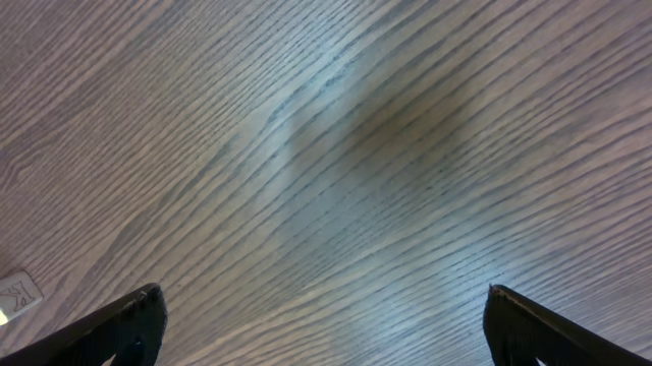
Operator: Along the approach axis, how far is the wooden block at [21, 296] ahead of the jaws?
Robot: 5.3 in.
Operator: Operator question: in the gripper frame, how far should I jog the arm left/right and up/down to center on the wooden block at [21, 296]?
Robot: You'd move 9.8 in left and 5.0 in down.
